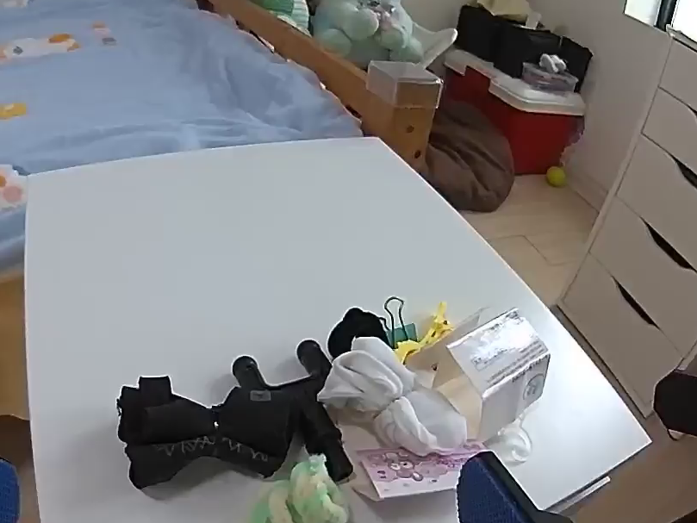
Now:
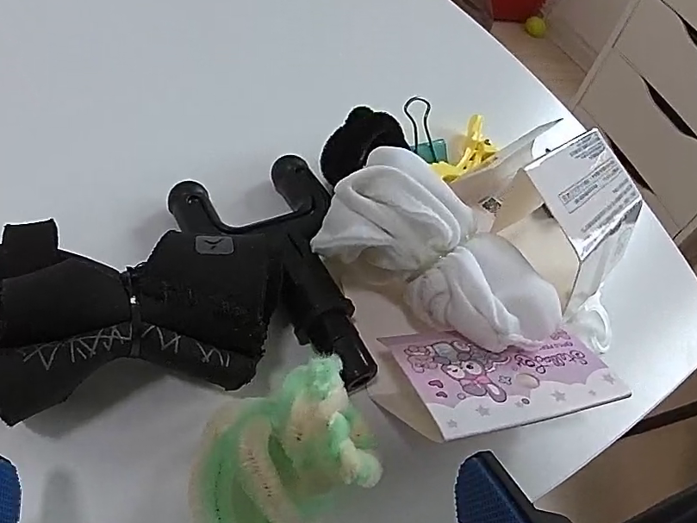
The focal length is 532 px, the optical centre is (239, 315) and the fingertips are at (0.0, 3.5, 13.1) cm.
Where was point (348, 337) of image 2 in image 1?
[337, 451]
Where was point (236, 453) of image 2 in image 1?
[268, 506]
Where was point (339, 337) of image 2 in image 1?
[331, 451]
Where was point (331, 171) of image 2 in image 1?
[334, 350]
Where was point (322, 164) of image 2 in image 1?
[329, 346]
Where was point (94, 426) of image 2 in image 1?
[187, 496]
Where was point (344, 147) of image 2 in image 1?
[343, 334]
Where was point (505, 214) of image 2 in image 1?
[443, 373]
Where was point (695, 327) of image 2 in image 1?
[612, 439]
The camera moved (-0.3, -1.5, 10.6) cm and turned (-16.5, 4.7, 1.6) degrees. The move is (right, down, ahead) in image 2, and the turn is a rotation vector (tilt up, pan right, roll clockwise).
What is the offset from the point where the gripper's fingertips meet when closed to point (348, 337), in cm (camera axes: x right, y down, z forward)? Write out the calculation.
In image 1: (337, 451)
Lens distortion: too large to triangulate
Depth: about 13.9 cm
Right of the camera = (x - centre x) * depth / focal length = (348 - 239) * 13.9 / 532 = 2.8 cm
Down from the camera = (y - centre y) * depth / focal length = (337 - 315) * 13.9 / 532 = 0.6 cm
From the fingertips = (right, down, depth) - fingertips = (2.8, 0.6, 13.9) - (0.0, 3.5, 13.1) = (2.8, -2.9, 0.8) cm
Between the fingers? no
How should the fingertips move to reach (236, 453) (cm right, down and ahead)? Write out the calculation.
In image 1: (268, 506)
Lens distortion: too large to triangulate
Depth: about 11.2 cm
Right of the camera = (x - centre x) * depth / focal length = (236 - 239) * 11.2 / 532 = -0.1 cm
Down from the camera = (y - centre y) * depth / focal length = (453 - 315) * 11.2 / 532 = 2.9 cm
From the fingertips = (right, down, depth) - fingertips = (-0.1, 2.9, 11.2) - (0.0, 3.5, 13.1) = (-0.1, -0.6, -1.9) cm
Between the fingers? yes
